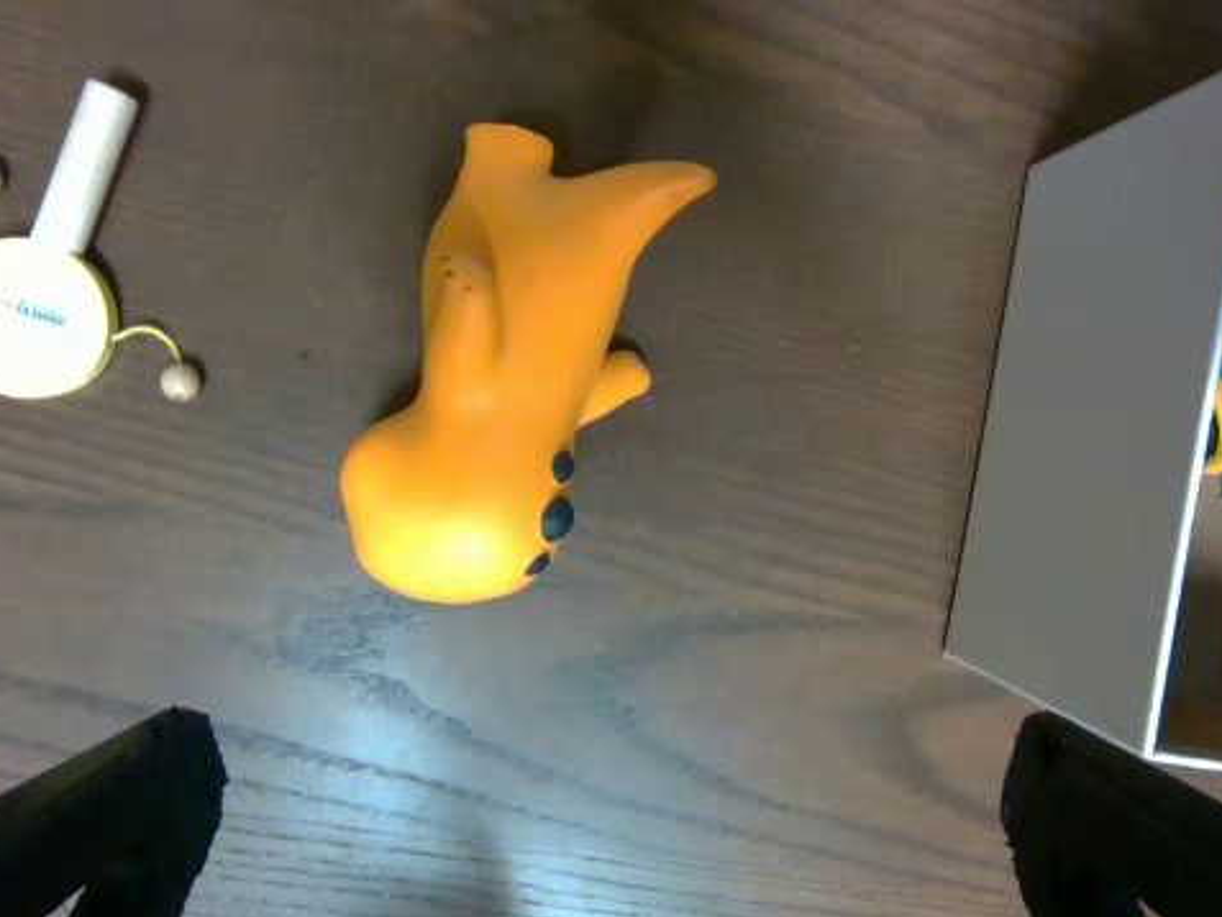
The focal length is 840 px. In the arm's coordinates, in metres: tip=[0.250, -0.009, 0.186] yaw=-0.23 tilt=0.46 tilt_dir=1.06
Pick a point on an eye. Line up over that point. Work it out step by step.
Eye: at (557, 513)
Spot straight below the gripper: (527, 574)
Gap right in the image ≈ 0.008 m
Gap up in the image ≈ 0.018 m
Image right, in the arm's axes = (cos(yaw), sin(yaw)) = (cos(-0.23), sin(-0.23)) = (0.974, -0.228)
Image up, in the arm's axes = (-sin(yaw), cos(yaw)) = (0.228, 0.974)
Move = gap right * image right + gap up * image up = 0.008 * (0.974, -0.228) + 0.018 * (0.228, 0.974) = (0.012, 0.016) m
New position = tip + move = (0.250, -0.009) + (0.012, 0.016) = (0.262, 0.007) m
Distance to move = sqrt(0.012^2 + 0.016^2) = 0.02000 m
Lined up to begin with (within 0.02 m)? 0.02000 >= 0.02, so no
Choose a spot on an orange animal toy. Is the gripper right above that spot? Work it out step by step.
Orange animal toy: at (459, 464)
Spot straight below the gripper: (527, 574)
Gap right in the image ≈ -0.019 m
Gap up in the image ≈ 0.032 m
Image right, in the arm's axes = (cos(yaw), sin(yaw)) = (cos(-0.23), sin(-0.23)) = (0.974, -0.228)
Image up, in the arm's axes = (-sin(yaw), cos(yaw)) = (0.228, 0.974)
Move = gap right * image right + gap up * image up = -0.019 * (0.974, -0.228) + 0.032 * (0.228, 0.974) = (-0.011, 0.036) m
New position = tip + move = (0.250, -0.009) + (-0.011, 0.036) = (0.239, 0.027) m
Distance to move = sqrt((-0.011)^2 + 0.036^2) = 0.038 m
Lined up (within 0.02 m)? 0.038 >= 0.02, so no
